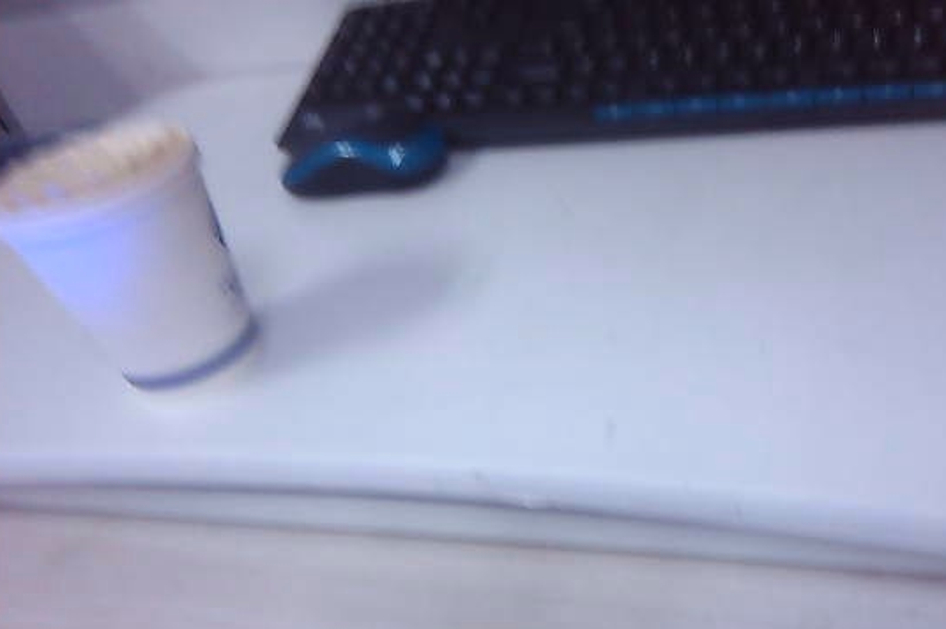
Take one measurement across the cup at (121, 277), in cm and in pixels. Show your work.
True size ≈ 10.6 cm
Edges: (74, 135), (159, 388)
Size in the image = √((159 - 74)² + (388 - 135)²) = 267 px
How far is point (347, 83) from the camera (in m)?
0.509
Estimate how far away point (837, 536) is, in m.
0.234
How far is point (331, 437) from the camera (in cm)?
29.8
